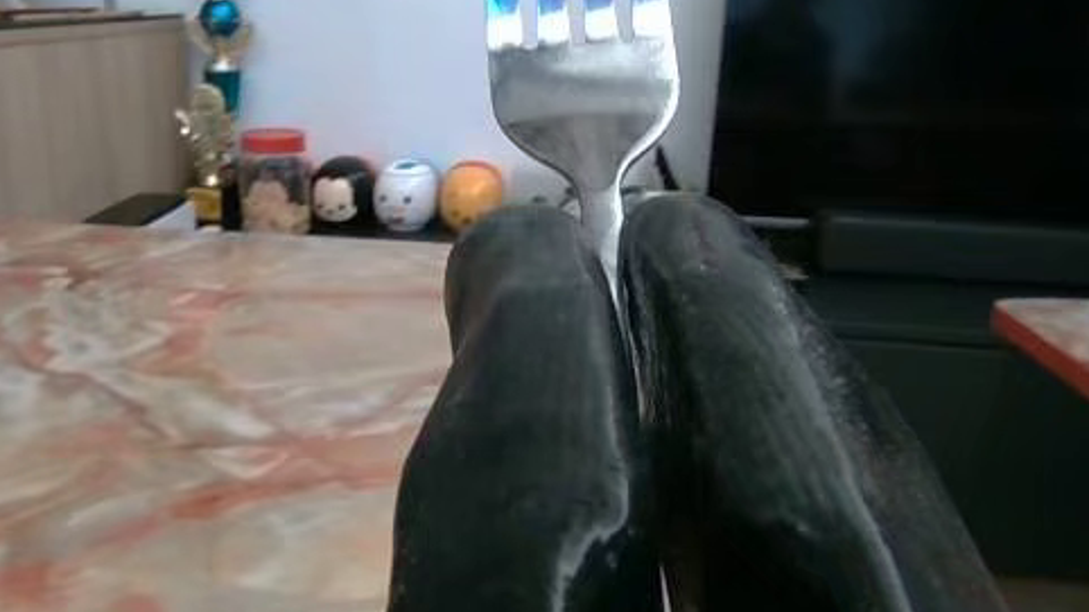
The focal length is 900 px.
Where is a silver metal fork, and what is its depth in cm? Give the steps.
Position in the image: (588, 102)
Endpoints: (486, 31), (670, 15)
Size in the image = √((670 - 486)² + (31 - 15)²) = 185 px
Real size ≈ 2.4 cm
Depth = focal length · real size / size in the image = 900 · 2.4 / 185 = 11.7 cm
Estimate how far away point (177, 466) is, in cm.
43.2
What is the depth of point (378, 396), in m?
0.510
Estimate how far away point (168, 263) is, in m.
0.755
